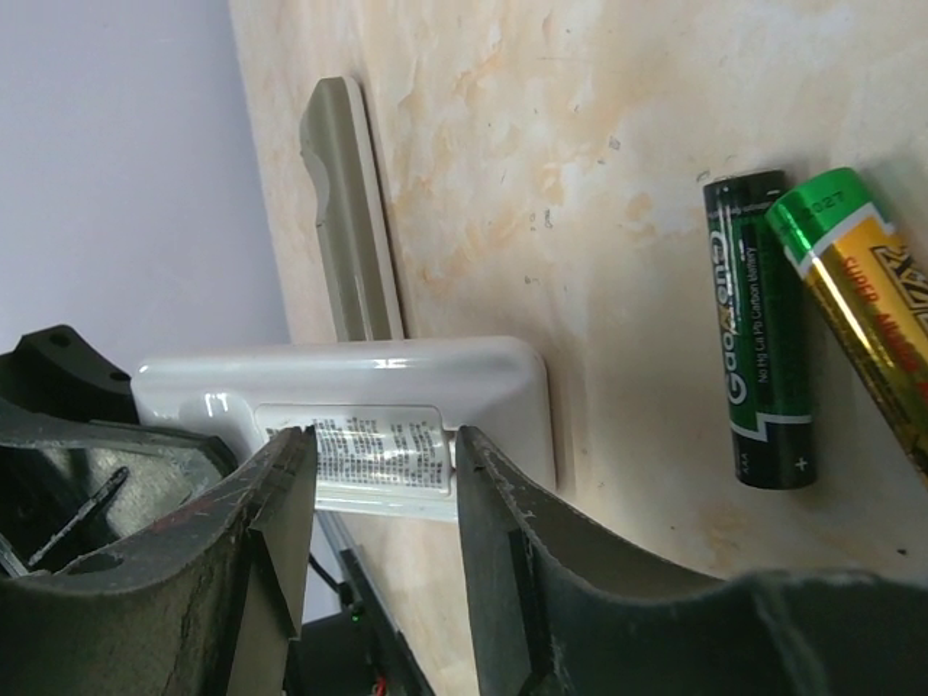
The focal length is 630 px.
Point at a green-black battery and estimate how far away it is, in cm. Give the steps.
Position in the image: (757, 286)
Opposite edges: (744, 176), (781, 489)
Apparent span = sqrt((781 - 744)**2 + (489 - 176)**2) = 315 px
Actual span ~ 4.2 cm
Distance from the camera = focal length * actual span / apparent span = 630 * 4.2 / 315 = 8.4 cm
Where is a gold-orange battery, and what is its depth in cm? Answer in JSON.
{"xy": [891, 318], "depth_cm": 6.6}
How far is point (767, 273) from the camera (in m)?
0.080
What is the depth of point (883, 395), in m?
0.067
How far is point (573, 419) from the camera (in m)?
0.148
